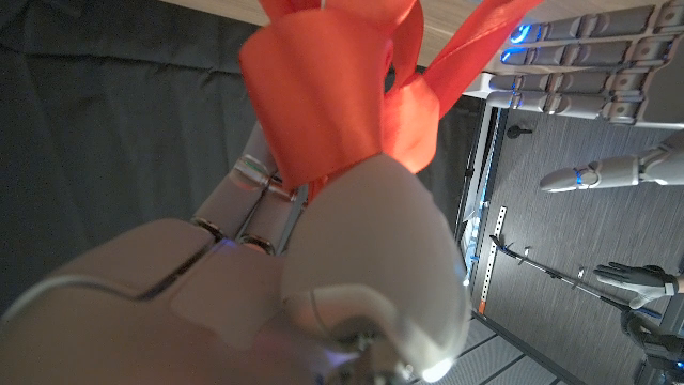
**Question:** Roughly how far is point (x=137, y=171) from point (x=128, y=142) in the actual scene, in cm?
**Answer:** 5.6 cm

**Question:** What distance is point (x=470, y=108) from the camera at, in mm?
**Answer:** 813 mm

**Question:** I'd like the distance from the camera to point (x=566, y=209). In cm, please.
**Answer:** 140.6 cm

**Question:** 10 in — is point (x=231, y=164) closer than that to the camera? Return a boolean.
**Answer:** false

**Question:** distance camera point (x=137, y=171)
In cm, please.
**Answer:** 49.8 cm

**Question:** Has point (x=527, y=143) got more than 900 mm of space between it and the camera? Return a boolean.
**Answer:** true

